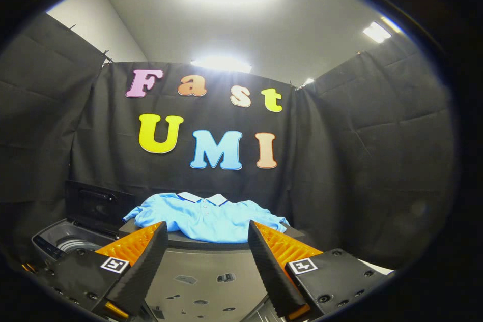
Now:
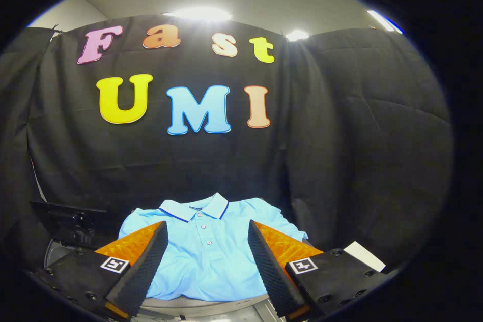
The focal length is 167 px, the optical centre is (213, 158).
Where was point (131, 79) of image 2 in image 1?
[167, 118]
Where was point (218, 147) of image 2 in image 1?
[230, 181]
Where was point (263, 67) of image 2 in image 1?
[272, 116]
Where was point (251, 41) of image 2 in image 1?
[263, 92]
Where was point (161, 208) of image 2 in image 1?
[176, 197]
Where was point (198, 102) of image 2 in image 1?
[217, 144]
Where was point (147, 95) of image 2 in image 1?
[177, 133]
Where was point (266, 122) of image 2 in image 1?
[273, 164]
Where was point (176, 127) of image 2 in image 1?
[197, 162]
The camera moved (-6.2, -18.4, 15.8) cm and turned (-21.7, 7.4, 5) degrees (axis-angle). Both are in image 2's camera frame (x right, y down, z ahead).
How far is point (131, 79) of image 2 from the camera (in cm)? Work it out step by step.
Same point in image 1: (167, 118)
Lens distortion: too large to triangulate
Depth ≈ 75.5 cm
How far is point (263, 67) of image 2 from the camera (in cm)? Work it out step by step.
Same point in image 1: (272, 116)
Lens distortion: too large to triangulate
Depth ≈ 93.6 cm
